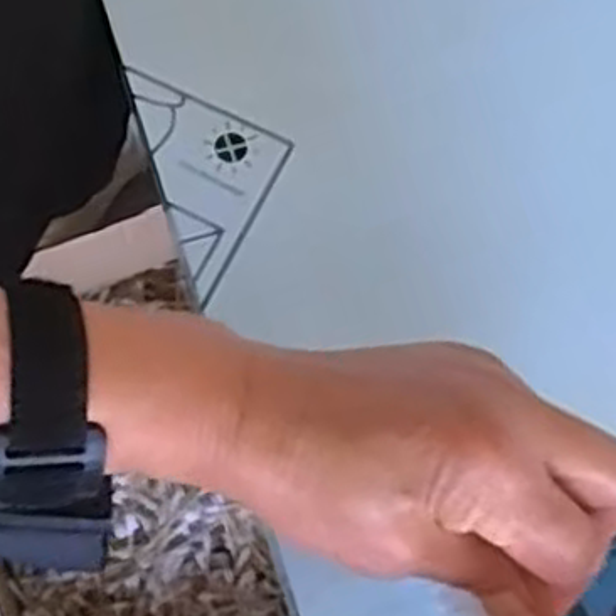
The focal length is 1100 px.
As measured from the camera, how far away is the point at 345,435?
0.31 meters

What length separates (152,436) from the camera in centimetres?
31.3

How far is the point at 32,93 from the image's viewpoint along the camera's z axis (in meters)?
0.48

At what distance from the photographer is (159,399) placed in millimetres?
310

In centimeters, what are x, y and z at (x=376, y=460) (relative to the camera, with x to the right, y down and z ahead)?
(1.7, 4.1, 31.0)

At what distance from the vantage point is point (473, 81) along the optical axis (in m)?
0.49

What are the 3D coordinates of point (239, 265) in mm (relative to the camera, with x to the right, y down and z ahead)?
(-29, -18, 462)

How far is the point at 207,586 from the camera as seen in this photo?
79.3 centimetres

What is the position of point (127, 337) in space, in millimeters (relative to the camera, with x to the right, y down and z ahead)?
(-53, 9, 318)

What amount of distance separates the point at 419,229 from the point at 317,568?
14.7 cm

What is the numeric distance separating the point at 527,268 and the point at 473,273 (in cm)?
2.2

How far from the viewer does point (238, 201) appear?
469 mm

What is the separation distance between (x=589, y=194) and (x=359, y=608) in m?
0.20

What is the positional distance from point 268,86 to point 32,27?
4.31 inches

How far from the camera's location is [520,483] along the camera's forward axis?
307 mm

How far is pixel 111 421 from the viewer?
0.30 metres

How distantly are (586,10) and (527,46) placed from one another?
3.3 centimetres
